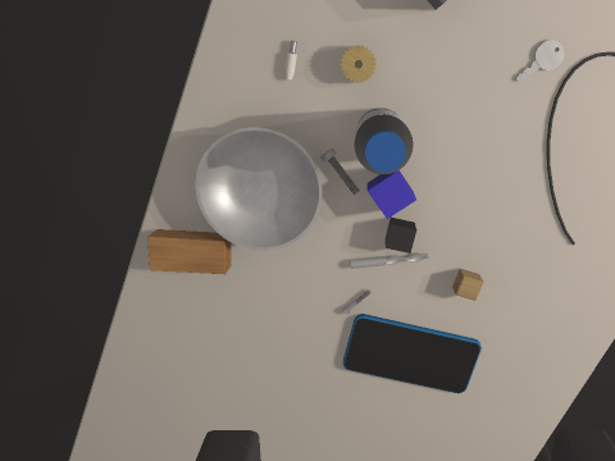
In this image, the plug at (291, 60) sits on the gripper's left.
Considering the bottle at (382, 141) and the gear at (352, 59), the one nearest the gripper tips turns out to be the bottle.
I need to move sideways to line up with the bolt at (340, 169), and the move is 3 cm to the left.
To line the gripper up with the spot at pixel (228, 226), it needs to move 14 cm to the left.
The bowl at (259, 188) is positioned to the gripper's left.
